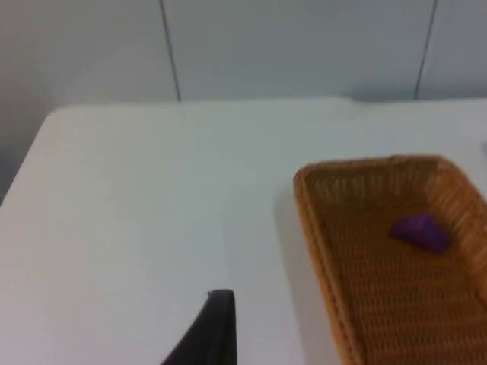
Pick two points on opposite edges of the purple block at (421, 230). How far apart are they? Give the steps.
Real span ≈ 3.8 cm
Edge pixels: (416, 245), (427, 214)
Span in pixels = sqrt((427 - 416)^2 + (245 - 214)^2) = 33 px
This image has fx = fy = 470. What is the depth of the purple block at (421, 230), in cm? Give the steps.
Depth = focal length * real span / span in pixels = 470 * 3.8 / 33 = 54.1 cm
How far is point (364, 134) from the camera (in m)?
0.730
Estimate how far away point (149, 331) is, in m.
0.472
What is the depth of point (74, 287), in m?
0.516
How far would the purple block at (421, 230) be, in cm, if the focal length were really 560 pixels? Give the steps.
Depth = focal length * real span / span in pixels = 560 * 3.8 / 33 = 64.5 cm
